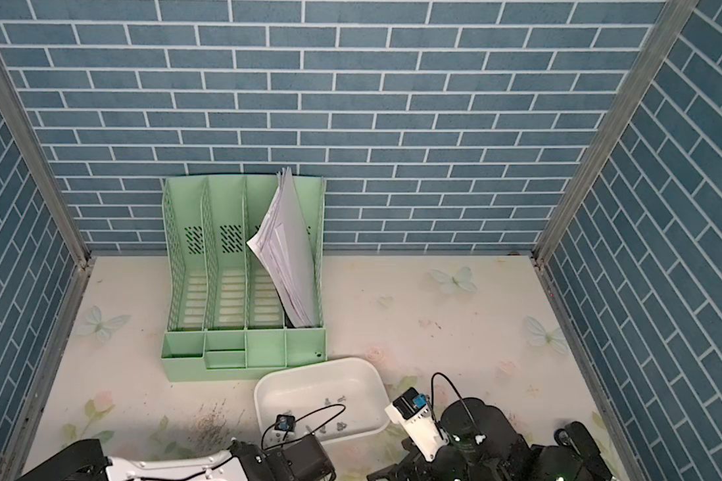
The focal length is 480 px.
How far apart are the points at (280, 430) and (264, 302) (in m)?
0.399
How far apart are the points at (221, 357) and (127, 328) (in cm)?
25.5
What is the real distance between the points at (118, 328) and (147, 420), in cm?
24.6
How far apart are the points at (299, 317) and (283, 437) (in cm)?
30.2
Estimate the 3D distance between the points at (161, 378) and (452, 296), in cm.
69.4
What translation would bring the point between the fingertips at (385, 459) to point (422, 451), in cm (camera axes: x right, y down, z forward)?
3.2, -4.2, -9.2
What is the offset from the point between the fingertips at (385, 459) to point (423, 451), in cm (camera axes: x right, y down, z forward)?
3.4, -4.2, -9.2
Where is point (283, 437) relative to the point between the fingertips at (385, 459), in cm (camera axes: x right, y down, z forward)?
-15.8, -2.2, 3.8
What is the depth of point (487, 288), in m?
1.173
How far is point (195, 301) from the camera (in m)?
1.131
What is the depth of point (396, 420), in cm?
67.2
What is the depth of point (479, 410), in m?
0.569
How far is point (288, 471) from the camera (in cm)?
65.1
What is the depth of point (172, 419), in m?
0.943
